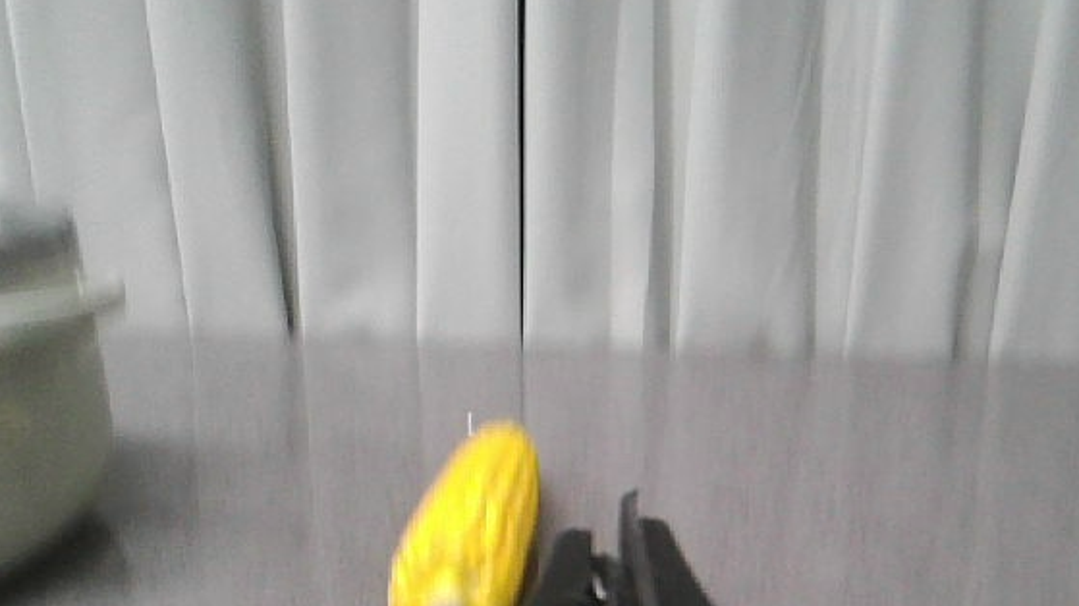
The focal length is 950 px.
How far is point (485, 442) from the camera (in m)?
0.46
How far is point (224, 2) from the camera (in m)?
0.73
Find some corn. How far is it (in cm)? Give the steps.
Location: (462, 554)
Opposite edges: (408, 525), (527, 557)
Span in pixels = √((527 - 408)² + (557 - 525)²) = 123 px
Physical span ≈ 4.9 cm
Depth = focal length × physical span / span in pixels = 950 × 4.9 / 123 = 37.8 cm
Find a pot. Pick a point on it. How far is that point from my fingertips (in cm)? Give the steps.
Where the fingertips would meet: pixel (620, 599), depth ≈ 11.7 cm
Pot: pixel (47, 398), depth ≈ 39.8 cm
Ahead = object depth - fingertip depth = 39.8 - 11.7 = 28.1 cm
Right of the fingertips ≈ -23.1 cm
Down from the fingertips ≈ -0.7 cm
Total distance = √(ahead² + right² + down²) = √(28.1² + (-23.1)² + (-0.7)²) = 36.4 cm
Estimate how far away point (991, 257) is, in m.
0.76
